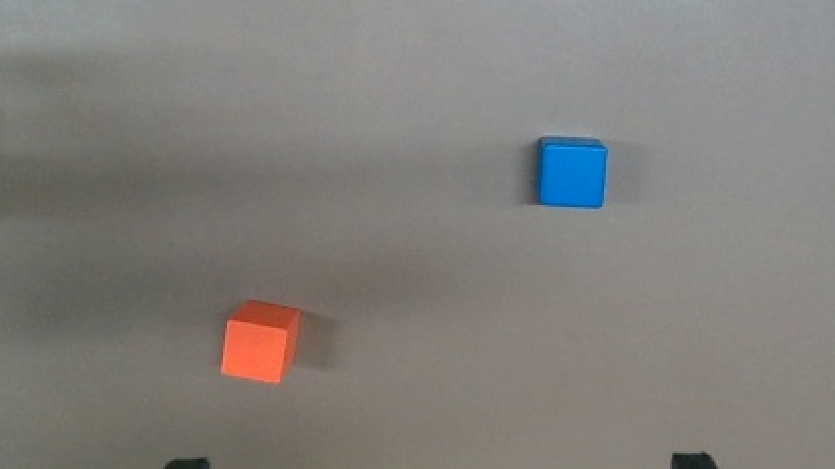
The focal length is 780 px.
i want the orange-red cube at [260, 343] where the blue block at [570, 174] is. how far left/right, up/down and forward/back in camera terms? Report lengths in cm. Right 25.2 centimeters, up 13.9 centimeters and back 3.2 centimeters
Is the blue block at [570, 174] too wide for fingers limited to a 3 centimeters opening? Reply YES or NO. YES
